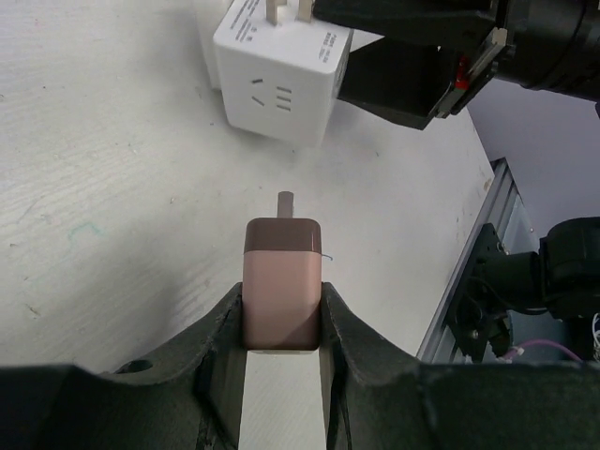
point column 213, row 214 depth from viewpoint ... 0.21 m.
distance camera to point column 496, row 205 ... 0.56 m.
point column 442, row 229 camera distance ... 0.41 m.
point column 514, row 287 vs point column 60, row 24 farther ... Point column 514, row 287.
measured depth of point column 462, row 268 ... 0.42 m.
range to point column 439, row 233 ... 0.41 m.
point column 514, row 287 ↔ point column 496, row 205 distance ... 0.21 m.
